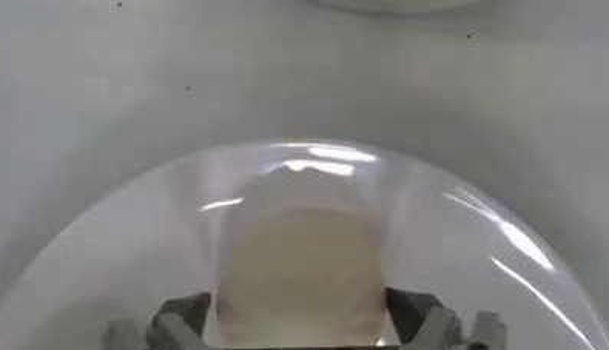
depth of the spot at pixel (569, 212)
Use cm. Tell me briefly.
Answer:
The estimated depth of the spot at pixel (569, 212) from the camera is 26.7 cm.
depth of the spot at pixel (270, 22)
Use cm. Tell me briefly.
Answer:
The estimated depth of the spot at pixel (270, 22) from the camera is 27.6 cm.
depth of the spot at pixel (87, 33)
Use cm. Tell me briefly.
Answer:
The estimated depth of the spot at pixel (87, 33) from the camera is 27.1 cm.
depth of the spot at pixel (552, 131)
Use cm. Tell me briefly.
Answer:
The estimated depth of the spot at pixel (552, 131) from the camera is 27.4 cm.
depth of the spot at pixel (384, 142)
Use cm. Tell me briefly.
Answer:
The estimated depth of the spot at pixel (384, 142) from the camera is 26.9 cm.
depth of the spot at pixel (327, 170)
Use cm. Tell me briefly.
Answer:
The estimated depth of the spot at pixel (327, 170) from the camera is 24.8 cm.
